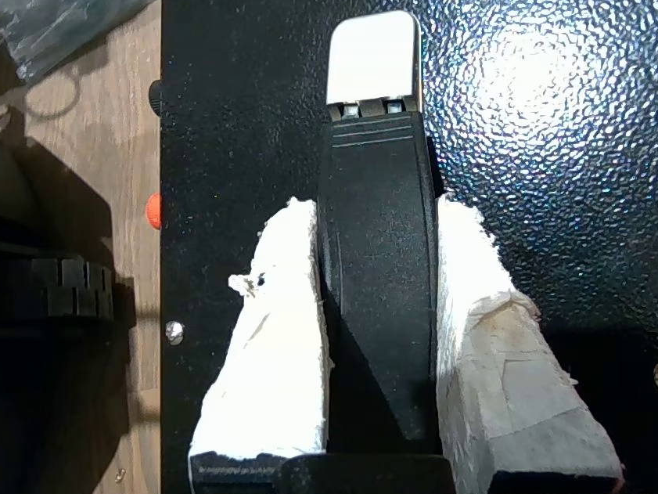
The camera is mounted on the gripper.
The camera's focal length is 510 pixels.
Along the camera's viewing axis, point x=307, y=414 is seventy-nine millimetres out.
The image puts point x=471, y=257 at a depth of one hundred four millimetres.
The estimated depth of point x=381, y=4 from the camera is one hundred fifty millimetres.
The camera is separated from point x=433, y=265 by one hundred nine millimetres.
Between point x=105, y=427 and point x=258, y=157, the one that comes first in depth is point x=258, y=157.
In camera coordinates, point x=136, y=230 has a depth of five hundred ninety-three millimetres.
